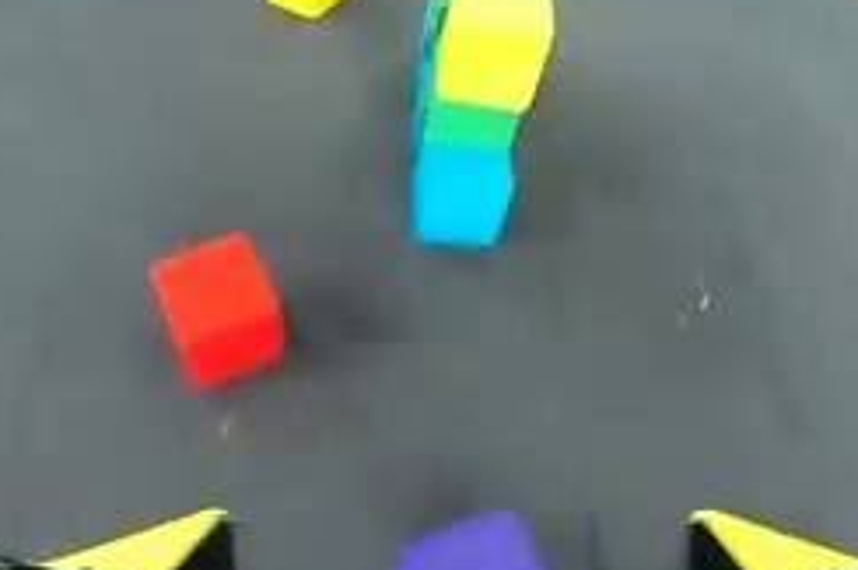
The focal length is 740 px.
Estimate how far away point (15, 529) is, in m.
0.173
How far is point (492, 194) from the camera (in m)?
0.256
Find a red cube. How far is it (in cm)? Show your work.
Pixel: (222, 305)
Opposite edges: (197, 245), (245, 373)
Span in pixels = sqrt((245 - 197)^2 + (373 - 245)^2) = 137 px
Actual span: about 4.1 cm
Depth = focal length * actual span / span in pixels = 740 * 4.1 / 137 = 22.1 cm
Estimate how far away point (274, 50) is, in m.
0.318
